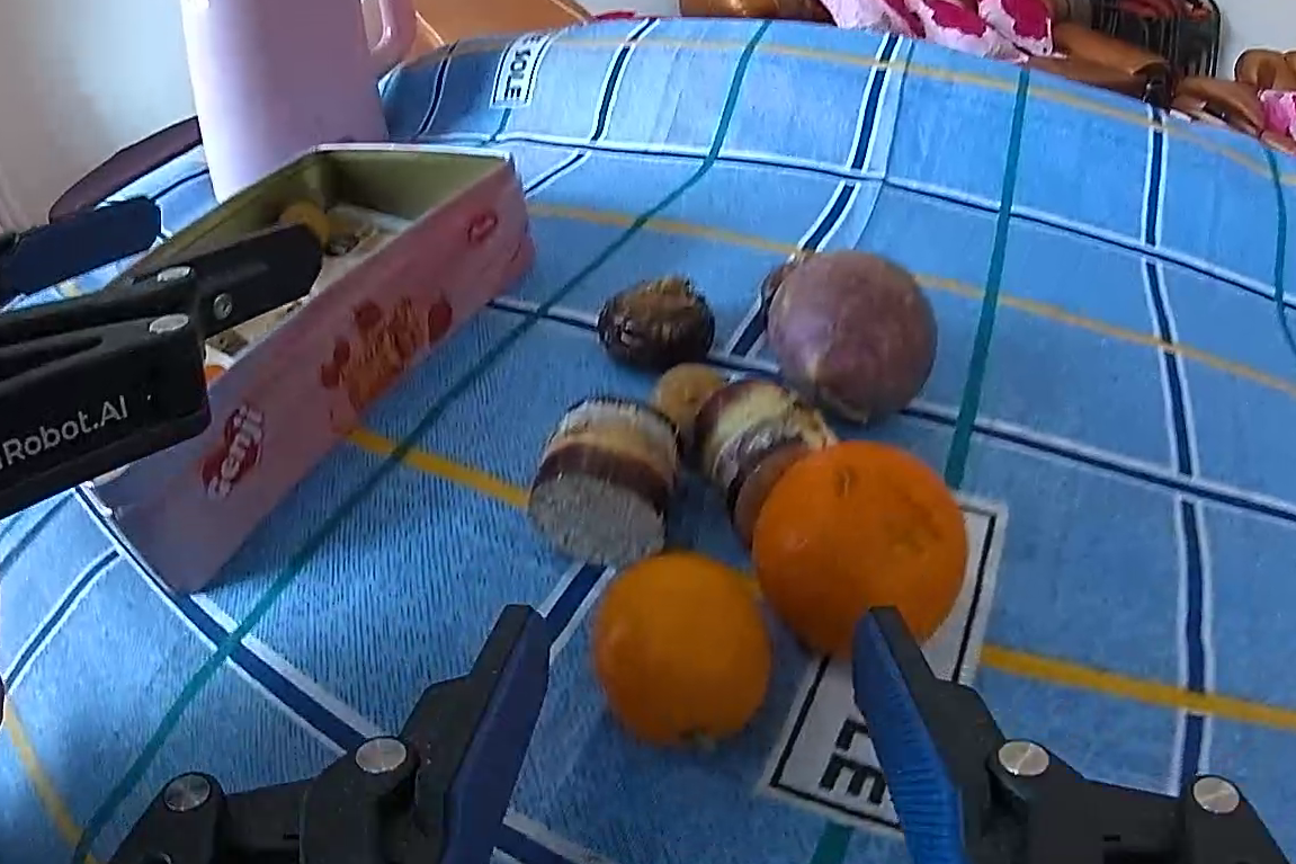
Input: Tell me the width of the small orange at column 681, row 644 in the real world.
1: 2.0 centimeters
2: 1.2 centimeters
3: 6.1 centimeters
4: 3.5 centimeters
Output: 4
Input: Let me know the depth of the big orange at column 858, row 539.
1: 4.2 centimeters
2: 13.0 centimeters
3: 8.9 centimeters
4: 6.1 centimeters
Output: 2
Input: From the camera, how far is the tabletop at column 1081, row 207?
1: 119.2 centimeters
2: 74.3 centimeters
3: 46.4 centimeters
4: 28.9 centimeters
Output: 4
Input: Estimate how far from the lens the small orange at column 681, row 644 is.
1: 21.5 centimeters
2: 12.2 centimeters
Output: 2
